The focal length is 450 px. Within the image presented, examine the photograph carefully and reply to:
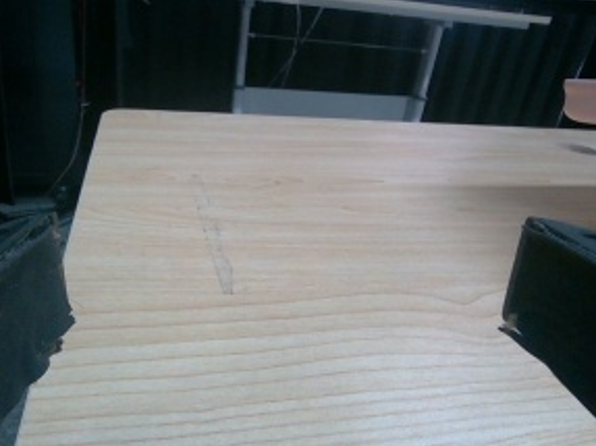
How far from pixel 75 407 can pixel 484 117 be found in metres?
1.751

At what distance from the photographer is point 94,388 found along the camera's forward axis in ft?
0.499

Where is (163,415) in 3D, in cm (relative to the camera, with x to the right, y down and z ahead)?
(-4.6, 6.6, 14.9)

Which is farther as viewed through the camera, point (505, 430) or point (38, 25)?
point (38, 25)

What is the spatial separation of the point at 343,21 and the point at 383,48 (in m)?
0.159

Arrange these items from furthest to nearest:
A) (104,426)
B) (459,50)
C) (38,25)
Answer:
(459,50), (38,25), (104,426)

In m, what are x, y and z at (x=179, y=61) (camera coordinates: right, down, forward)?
(-0.354, -0.483, 1.304)

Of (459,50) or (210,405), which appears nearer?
(210,405)

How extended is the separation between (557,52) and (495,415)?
1.783m

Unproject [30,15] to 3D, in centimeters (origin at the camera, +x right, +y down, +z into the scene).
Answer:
(-66.7, -51.9, 103.8)

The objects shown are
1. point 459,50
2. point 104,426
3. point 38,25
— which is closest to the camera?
point 104,426

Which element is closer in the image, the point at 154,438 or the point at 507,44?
the point at 154,438

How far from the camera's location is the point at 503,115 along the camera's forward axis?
169.2 centimetres

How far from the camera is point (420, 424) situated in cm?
17.0

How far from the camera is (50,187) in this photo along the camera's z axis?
1250 millimetres

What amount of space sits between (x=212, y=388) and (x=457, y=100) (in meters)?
1.635

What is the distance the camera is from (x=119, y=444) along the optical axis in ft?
0.448

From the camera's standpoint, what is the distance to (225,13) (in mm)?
1279

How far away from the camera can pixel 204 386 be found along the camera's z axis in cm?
16.4

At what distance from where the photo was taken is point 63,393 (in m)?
0.148

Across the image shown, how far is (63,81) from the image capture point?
1.150m

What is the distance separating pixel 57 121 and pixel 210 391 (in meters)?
1.269

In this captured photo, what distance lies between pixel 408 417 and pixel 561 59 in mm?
1822
